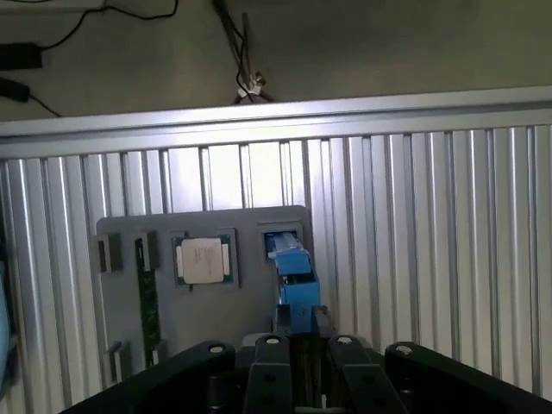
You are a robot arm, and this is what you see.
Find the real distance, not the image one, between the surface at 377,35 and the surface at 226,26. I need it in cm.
About 49.8 centimeters

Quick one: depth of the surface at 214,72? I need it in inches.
About 44.3 inches

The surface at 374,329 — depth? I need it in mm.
About 336 millimeters

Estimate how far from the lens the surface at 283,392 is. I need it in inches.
About 3.2 inches

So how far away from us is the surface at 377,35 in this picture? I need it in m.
About 1.102 meters

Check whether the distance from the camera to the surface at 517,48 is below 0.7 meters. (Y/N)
N

